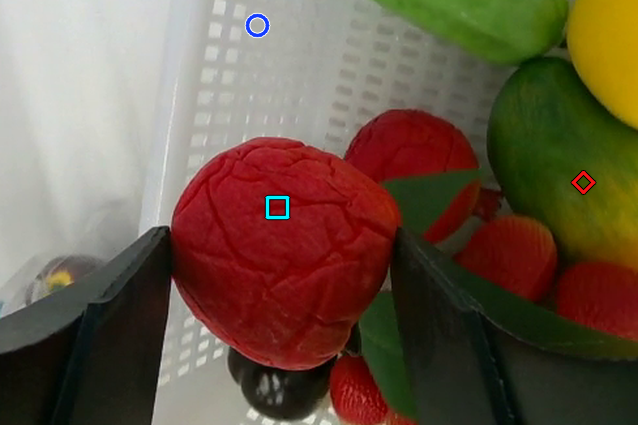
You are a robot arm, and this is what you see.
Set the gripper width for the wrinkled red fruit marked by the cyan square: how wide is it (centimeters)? 5.7
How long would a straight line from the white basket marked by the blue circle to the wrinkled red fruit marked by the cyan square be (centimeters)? 14.8
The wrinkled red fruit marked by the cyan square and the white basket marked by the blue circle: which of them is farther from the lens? white basket
